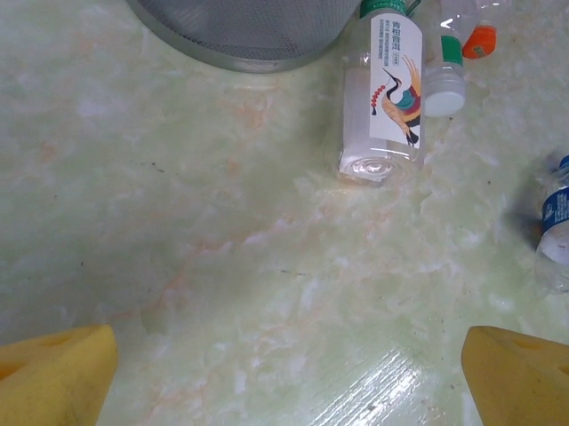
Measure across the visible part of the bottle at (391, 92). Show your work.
Physical size ≈ 5.7 cm
Edges: (344, 89), (420, 95)
Apparent size = √((420 - 344)² + (95 - 89)²) = 76 px
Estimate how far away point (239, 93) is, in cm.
28.4
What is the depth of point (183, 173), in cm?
24.9
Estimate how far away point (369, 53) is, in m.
0.260
